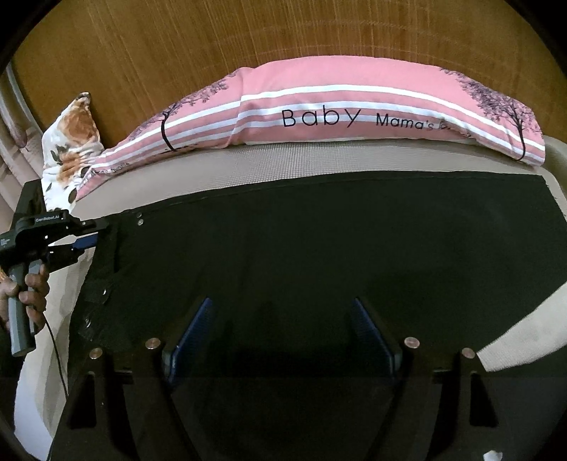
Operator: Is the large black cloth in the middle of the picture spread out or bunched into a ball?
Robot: The black cloth is spread out.
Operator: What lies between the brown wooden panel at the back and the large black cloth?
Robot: a pink pillow with white stripes
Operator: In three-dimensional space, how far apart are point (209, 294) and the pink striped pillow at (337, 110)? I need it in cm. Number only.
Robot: 24.1
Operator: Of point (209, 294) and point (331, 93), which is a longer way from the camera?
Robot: point (331, 93)
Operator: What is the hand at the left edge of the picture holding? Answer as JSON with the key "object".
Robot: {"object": "black gripper tool"}
